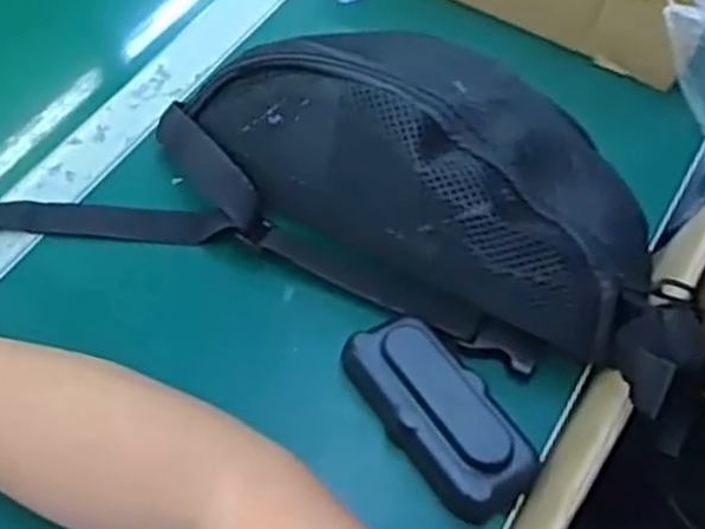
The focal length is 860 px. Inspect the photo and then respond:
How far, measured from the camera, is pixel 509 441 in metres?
0.43

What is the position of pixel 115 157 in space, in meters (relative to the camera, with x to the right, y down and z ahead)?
(-0.155, -0.070, 0.540)

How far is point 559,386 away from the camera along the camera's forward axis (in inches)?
18.95

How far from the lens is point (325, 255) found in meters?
0.51

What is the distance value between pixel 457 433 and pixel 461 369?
37 mm

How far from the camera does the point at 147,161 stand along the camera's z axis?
54.2cm

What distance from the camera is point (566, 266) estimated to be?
0.46 metres

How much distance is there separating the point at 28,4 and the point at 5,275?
1.668 ft

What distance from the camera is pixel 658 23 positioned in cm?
60.6

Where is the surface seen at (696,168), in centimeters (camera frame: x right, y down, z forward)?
(21.0, -6.2, 61.0)

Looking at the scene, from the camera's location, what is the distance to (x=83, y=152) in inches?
21.15

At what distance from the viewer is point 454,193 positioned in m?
0.47

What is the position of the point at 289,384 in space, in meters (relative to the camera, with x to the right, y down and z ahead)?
(-0.036, 0.065, 0.471)

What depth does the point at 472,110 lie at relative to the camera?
1.537 feet

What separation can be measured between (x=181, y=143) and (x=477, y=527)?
0.902 ft
